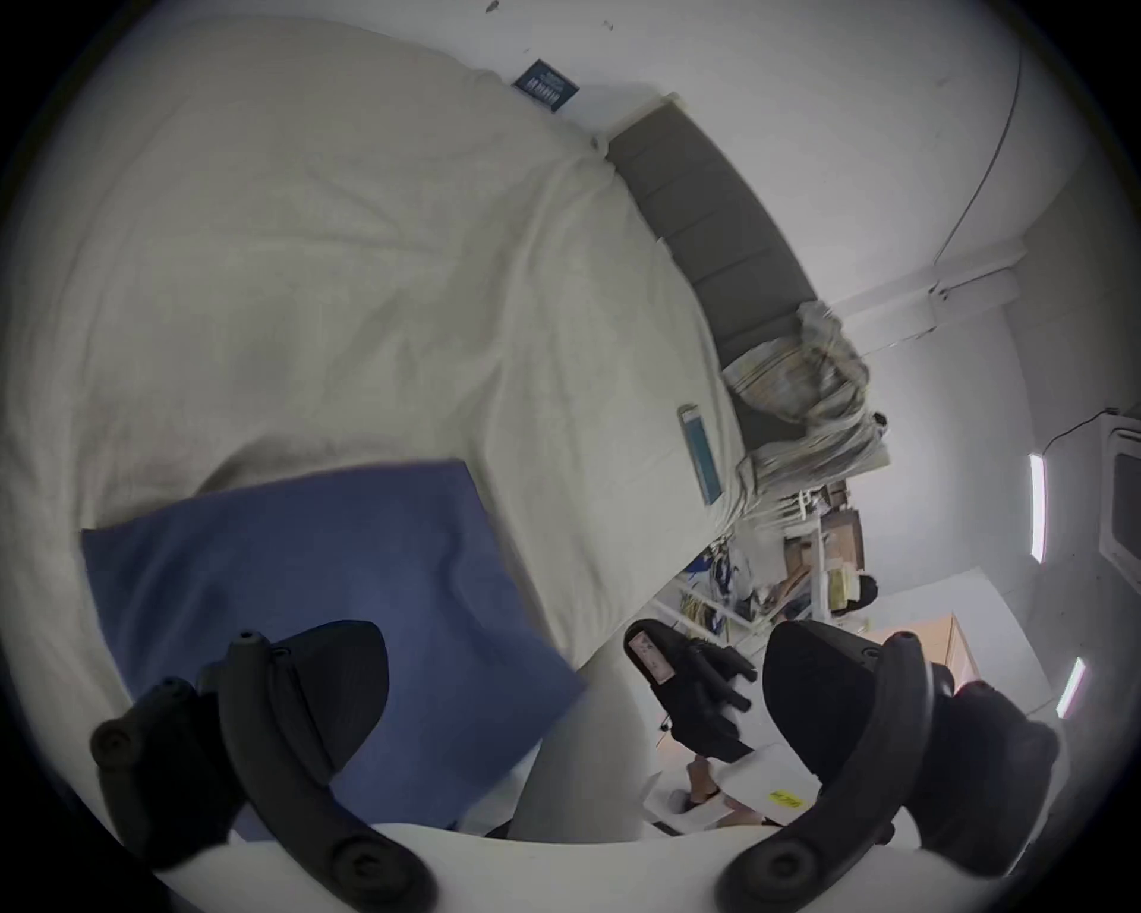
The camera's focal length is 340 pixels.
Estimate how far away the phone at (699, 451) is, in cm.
57.2
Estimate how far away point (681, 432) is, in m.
0.507
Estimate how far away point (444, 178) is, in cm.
25.6
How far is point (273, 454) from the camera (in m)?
0.130
